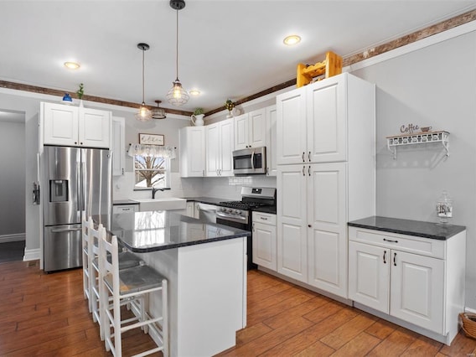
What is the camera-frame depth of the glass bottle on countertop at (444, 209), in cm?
243.9
